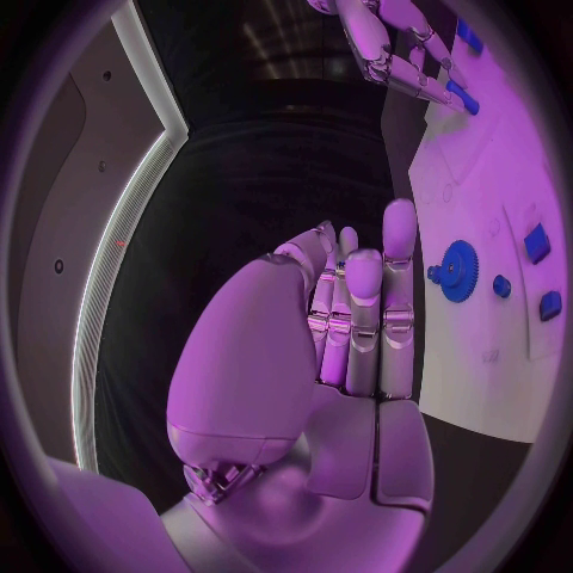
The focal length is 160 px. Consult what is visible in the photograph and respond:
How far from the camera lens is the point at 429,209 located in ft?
0.685

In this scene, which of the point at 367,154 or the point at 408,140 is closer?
the point at 408,140

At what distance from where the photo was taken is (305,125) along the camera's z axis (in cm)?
87.5

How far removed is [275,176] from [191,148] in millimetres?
852

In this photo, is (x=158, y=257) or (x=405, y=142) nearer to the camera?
(x=405, y=142)

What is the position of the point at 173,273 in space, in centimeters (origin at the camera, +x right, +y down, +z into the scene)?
(-61.1, -5.8, 73.5)

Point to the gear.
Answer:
[457,269]

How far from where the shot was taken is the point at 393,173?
34.7cm

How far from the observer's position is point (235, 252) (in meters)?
0.713

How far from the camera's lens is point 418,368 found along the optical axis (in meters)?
0.201

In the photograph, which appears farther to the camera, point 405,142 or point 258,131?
point 258,131

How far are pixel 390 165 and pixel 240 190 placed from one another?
28.22 inches

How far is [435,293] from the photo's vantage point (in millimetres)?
189

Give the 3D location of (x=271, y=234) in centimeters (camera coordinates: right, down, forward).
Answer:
(-7.9, -19.0, 71.1)

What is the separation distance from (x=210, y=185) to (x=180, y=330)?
0.677m

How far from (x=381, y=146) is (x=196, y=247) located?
120.6cm

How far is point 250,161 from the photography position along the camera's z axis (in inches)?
33.15

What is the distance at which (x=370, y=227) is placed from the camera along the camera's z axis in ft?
2.219
